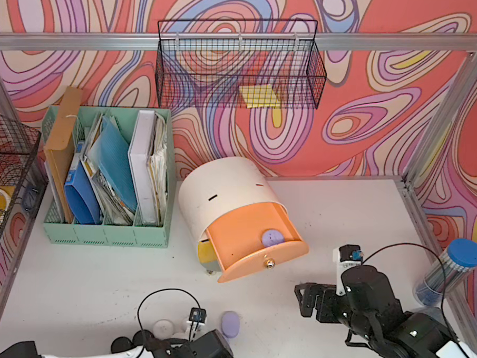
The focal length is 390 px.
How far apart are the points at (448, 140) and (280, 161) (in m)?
0.465
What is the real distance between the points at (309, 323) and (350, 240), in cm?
29.7
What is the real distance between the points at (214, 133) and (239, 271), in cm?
51.5
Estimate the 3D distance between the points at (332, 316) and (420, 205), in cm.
70.5
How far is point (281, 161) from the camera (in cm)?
121.8
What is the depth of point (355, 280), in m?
0.601
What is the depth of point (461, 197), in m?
1.018
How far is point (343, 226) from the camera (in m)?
1.114
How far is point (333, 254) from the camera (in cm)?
73.8
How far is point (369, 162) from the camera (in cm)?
123.4
